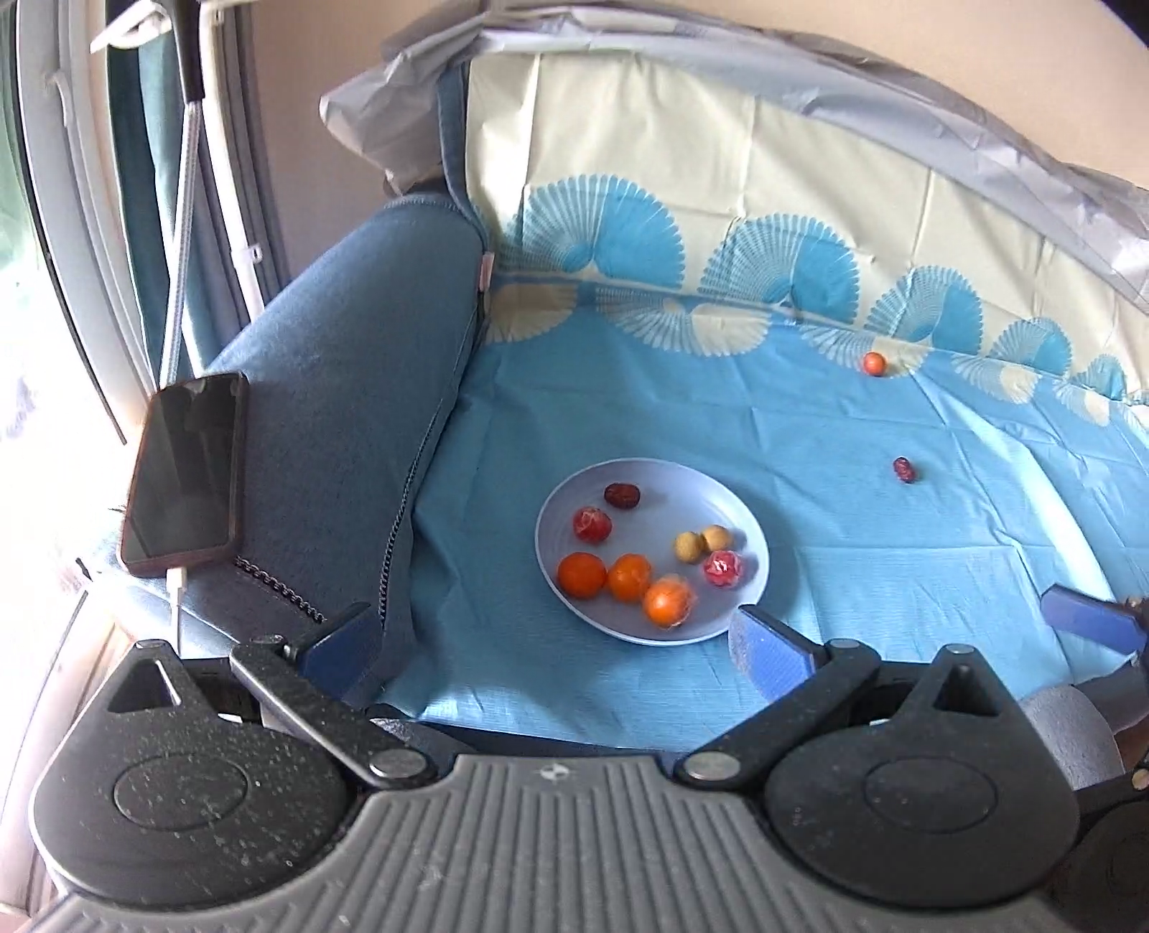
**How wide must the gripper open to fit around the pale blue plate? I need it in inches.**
7.6

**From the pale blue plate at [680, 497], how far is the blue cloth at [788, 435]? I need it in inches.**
7.3

